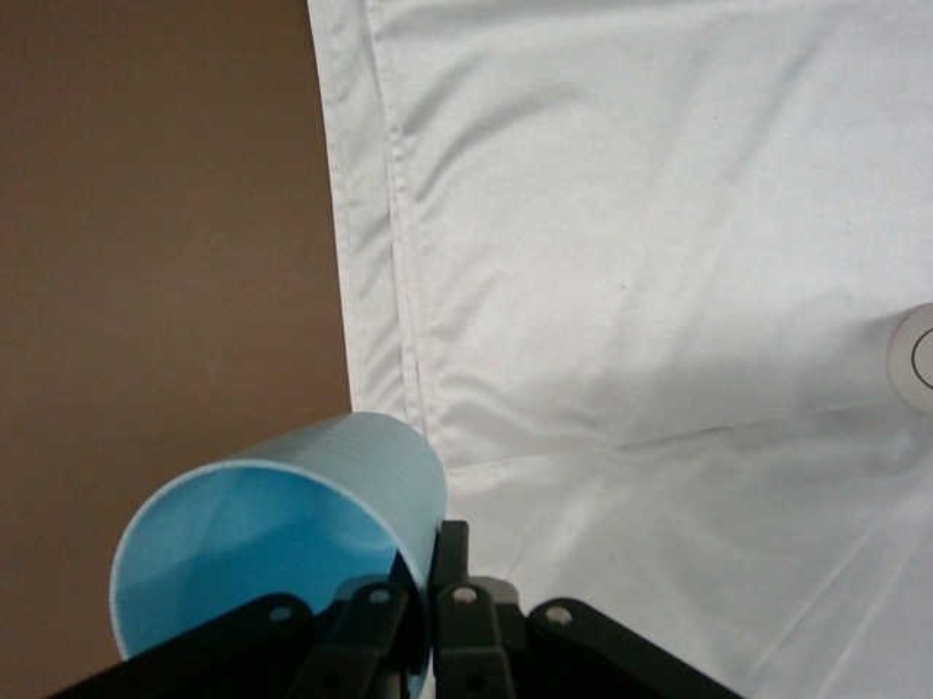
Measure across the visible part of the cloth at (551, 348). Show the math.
True size ≈ 41.2 cm
Endpoints: (347, 348), (884, 348)
Apparent size = 884 − 347 = 537 px
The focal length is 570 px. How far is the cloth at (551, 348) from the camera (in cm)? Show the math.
Distance = focal length × true size / apparent size = 570 × 41.2 / 537 = 43.7 cm
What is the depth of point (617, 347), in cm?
43.2
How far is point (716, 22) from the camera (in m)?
0.408
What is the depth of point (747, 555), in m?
0.446
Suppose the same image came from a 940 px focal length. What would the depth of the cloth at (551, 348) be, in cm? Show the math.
Distance = focal length × true size / apparent size = 940 × 41.2 / 537 = 72.1 cm
